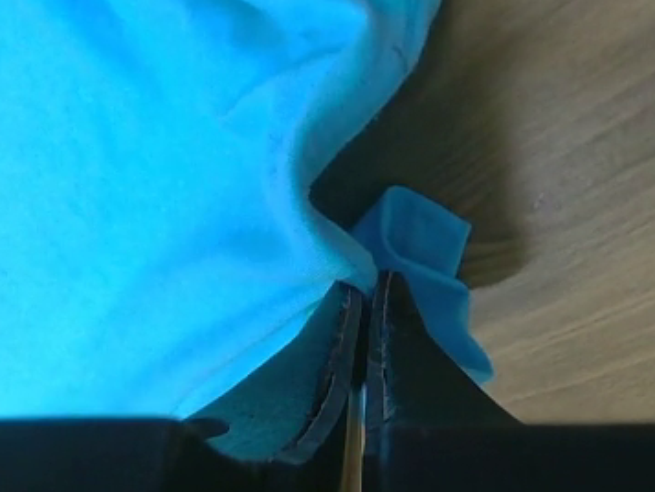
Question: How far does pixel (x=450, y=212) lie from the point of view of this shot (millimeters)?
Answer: around 214 millimeters

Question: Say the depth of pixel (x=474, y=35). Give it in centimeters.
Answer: around 19.1 centimeters

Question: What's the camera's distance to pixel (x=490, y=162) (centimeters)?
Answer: around 20.8 centimeters

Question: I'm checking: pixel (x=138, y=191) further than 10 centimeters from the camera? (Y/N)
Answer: Y

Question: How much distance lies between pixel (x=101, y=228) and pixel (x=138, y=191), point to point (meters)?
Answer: around 0.027 meters

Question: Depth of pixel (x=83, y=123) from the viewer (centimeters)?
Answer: around 24.9 centimeters

